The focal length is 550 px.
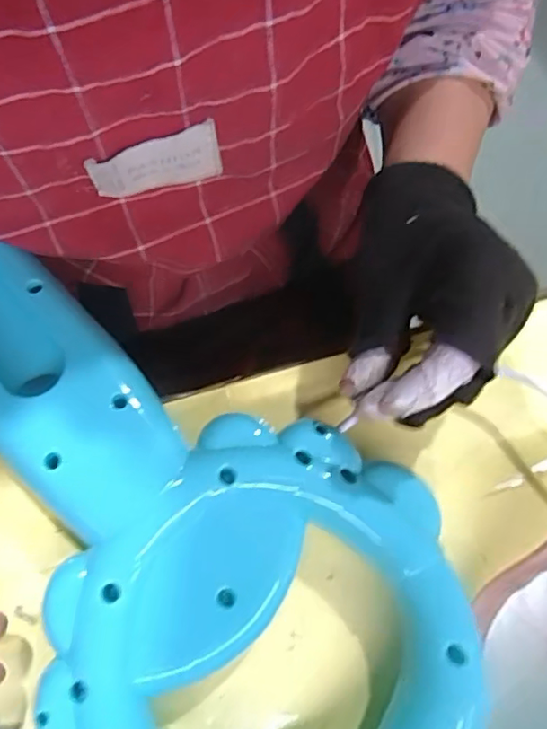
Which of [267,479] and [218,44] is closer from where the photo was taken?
[218,44]

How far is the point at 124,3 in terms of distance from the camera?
173 millimetres

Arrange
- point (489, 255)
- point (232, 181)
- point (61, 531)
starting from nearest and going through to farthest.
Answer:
point (489, 255)
point (61, 531)
point (232, 181)

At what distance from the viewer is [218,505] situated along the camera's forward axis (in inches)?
10.13

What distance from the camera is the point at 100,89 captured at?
0.203 meters

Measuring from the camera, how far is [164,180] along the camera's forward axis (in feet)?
0.890

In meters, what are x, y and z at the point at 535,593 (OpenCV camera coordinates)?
(0.108, 0.094, 0.280)

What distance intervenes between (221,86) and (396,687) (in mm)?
260

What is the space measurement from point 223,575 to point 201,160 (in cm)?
19.2

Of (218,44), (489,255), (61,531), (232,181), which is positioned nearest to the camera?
(218,44)

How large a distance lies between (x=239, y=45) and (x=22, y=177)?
117mm

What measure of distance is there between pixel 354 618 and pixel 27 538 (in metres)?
0.158

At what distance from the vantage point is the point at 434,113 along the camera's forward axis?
31.8 cm

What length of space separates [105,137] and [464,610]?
0.833 feet

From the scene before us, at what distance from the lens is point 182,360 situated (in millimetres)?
434

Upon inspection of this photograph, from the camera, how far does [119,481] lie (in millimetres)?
253

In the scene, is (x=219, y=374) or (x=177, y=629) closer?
(x=177, y=629)

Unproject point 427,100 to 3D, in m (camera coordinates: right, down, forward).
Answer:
(0.088, -0.156, 0.322)

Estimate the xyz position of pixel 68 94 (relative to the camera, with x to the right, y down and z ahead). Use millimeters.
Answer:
(-83, -109, 200)

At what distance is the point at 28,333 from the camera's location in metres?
0.264

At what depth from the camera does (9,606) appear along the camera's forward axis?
26.1cm
